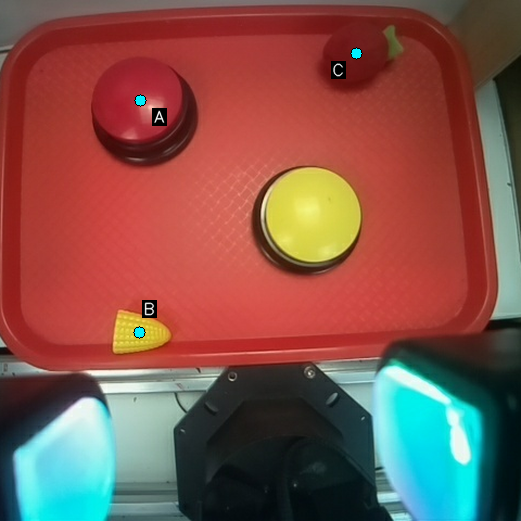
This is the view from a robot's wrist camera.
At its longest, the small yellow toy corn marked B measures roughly 42 millimeters.
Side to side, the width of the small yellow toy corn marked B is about 29 millimeters.
